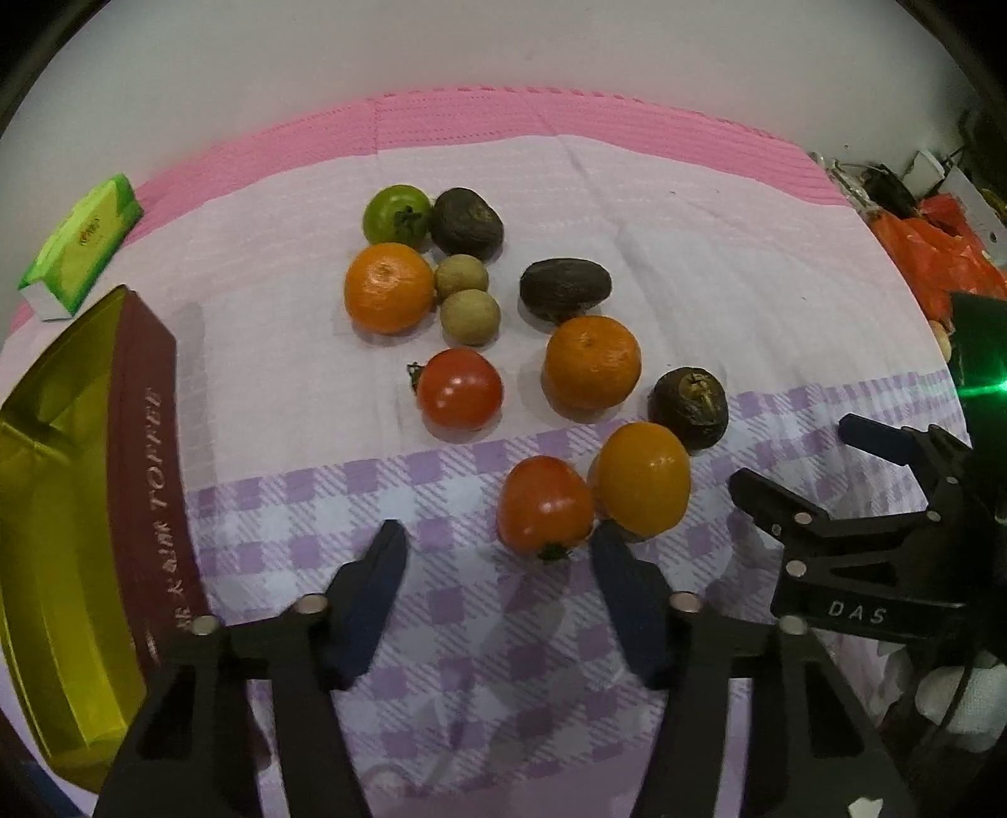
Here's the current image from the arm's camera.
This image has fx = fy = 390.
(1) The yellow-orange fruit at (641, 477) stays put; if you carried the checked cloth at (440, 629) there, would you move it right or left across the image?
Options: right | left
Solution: right
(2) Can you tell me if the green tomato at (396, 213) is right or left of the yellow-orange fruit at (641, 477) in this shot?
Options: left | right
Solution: left
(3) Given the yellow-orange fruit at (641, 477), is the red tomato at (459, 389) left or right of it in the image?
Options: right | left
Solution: left
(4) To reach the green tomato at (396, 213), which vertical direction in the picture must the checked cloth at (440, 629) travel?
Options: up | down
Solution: up
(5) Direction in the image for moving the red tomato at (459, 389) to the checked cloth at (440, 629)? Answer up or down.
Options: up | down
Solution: down
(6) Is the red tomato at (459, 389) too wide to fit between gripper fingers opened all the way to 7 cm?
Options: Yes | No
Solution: No
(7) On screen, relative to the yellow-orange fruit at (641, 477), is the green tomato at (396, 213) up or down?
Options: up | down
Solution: up
